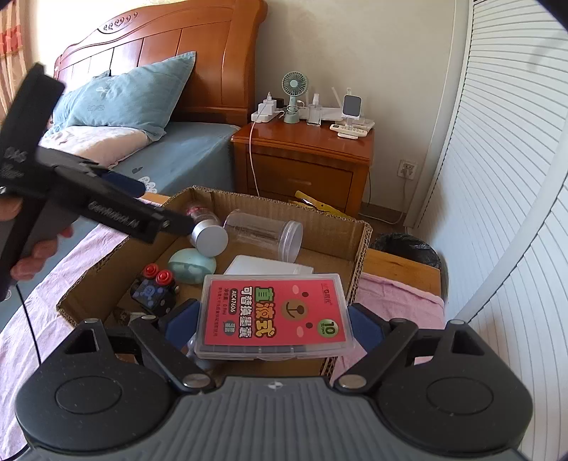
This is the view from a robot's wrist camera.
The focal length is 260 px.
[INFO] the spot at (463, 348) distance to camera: 7.0 centimeters.
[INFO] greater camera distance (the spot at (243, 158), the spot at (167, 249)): The spot at (243, 158).
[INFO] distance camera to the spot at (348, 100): 81.5 centimeters.
